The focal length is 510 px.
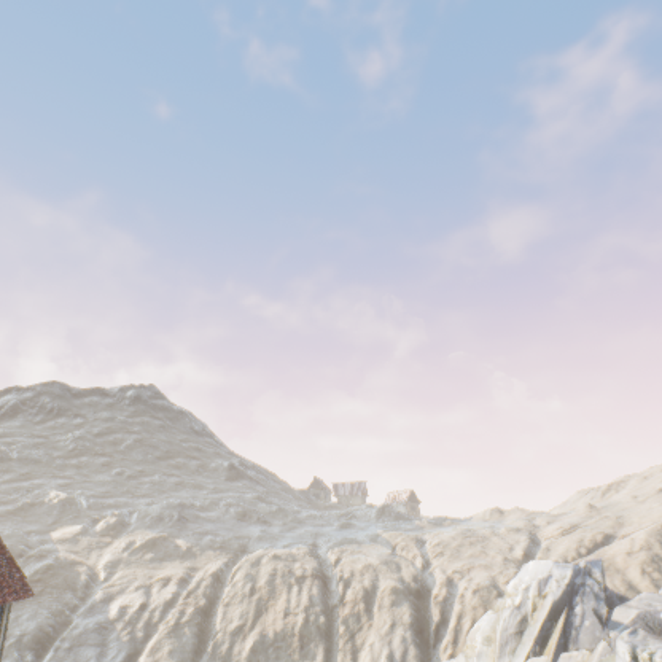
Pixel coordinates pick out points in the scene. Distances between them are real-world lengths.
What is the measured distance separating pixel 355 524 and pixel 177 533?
25.3m

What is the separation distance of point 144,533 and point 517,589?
4064 centimetres

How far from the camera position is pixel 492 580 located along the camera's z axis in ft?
142

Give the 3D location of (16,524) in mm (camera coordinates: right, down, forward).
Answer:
(-35351, 21480, 54843)

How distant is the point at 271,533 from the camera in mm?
62758

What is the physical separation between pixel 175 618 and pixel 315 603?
35.3ft

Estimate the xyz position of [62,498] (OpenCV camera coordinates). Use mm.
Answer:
(-34393, 21190, 62802)

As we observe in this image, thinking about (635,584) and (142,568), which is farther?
(142,568)

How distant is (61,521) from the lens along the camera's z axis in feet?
192

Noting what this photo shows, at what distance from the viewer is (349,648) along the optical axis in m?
37.1

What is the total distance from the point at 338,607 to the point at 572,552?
64.8 ft

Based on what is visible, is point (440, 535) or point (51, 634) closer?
point (51, 634)

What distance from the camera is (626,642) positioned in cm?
2330

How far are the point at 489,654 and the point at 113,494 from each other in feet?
188

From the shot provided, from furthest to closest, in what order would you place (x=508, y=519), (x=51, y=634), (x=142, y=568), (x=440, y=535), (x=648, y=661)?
(x=508, y=519), (x=440, y=535), (x=142, y=568), (x=51, y=634), (x=648, y=661)

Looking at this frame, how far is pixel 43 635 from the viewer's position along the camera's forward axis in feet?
118

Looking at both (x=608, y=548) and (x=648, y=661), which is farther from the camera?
(x=608, y=548)

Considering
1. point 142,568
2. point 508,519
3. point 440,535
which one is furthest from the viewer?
point 508,519

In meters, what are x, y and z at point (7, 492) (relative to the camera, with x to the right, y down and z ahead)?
(-42.95, 21.20, 64.22)

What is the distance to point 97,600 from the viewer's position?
4078 centimetres

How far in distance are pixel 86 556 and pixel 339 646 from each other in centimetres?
2771

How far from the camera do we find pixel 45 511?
197ft

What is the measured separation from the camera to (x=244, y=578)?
150ft
